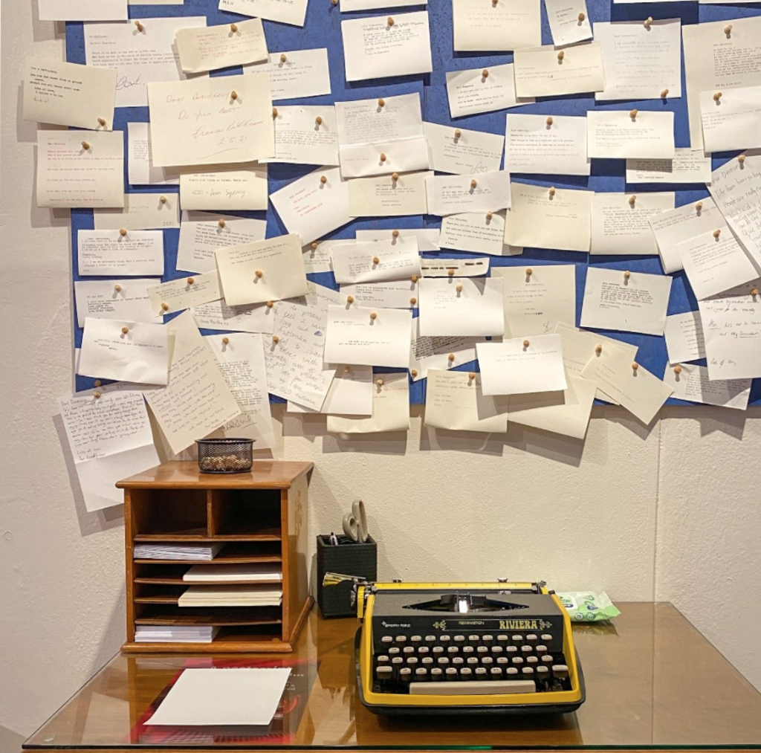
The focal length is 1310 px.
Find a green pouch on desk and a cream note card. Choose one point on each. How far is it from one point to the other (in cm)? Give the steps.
Green pouch on desk: at (588, 606), depth ≈ 214.4 cm
Cream note card: at (191, 389), depth ≈ 224.6 cm
Gap across the image ≈ 75.4 cm
Depth gap = 224.6 − 214.4 = 10.2 cm
Total distance = √(gap across the image² + depth gap²) = √(75.4² + 10.2²) = 76.1 cm
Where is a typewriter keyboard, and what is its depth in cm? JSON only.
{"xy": [468, 664], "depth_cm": 179.8}
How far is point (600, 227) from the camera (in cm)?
221.5
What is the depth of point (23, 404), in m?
2.273
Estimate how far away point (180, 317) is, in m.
2.245
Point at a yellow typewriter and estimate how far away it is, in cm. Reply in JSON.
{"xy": [464, 649], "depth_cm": 181.4}
